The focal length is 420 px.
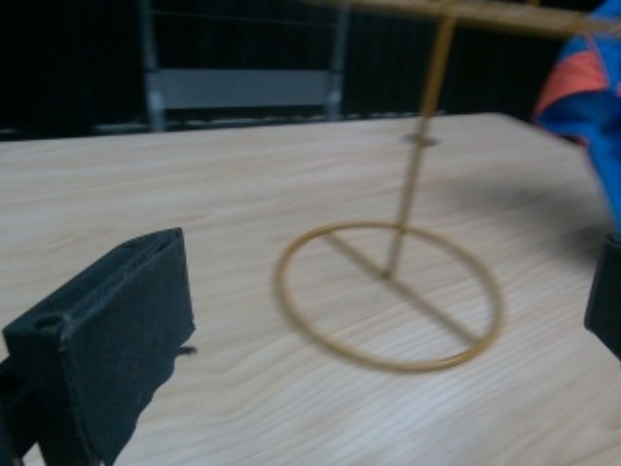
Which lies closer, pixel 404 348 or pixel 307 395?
pixel 307 395

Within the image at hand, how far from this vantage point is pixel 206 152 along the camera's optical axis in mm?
476

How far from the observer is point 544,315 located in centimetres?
28.1

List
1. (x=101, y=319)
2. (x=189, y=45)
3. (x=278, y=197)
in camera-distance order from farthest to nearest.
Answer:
(x=189, y=45), (x=278, y=197), (x=101, y=319)

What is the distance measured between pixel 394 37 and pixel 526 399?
2.44 meters

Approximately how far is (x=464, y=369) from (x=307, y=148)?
340 millimetres

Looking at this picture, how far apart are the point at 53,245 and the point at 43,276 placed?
0.04m

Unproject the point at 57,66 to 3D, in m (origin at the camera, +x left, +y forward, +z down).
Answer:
(0.834, 1.472, -0.550)

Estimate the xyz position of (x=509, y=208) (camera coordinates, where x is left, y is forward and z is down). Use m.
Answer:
(-0.206, 0.417, -0.025)

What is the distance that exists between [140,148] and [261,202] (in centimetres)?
17.0

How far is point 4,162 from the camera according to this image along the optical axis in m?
0.41

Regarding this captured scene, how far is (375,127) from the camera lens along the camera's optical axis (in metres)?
0.60

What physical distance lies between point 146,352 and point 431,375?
0.631 feet

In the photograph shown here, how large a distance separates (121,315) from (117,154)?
424 mm

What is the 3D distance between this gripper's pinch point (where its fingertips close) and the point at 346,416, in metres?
0.13

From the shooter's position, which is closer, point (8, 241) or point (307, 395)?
point (307, 395)

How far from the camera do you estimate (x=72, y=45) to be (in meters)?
1.40

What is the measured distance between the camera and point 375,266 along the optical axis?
31.3 centimetres

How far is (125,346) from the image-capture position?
71 millimetres

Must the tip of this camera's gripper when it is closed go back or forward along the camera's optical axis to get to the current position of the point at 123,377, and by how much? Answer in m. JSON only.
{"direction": "back", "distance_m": 0.042}

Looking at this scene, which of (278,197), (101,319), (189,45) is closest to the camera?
(101,319)

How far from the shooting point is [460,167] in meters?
0.50

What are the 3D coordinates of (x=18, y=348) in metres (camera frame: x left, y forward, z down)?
(0.038, 0.059, 0.015)

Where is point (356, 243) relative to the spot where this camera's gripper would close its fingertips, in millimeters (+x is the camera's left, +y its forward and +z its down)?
(-18, 229, 1)

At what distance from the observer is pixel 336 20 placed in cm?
176.3

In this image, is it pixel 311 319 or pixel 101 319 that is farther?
pixel 311 319

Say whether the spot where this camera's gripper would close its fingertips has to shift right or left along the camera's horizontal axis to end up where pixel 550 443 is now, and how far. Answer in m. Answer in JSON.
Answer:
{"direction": "right", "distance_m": 0.100}
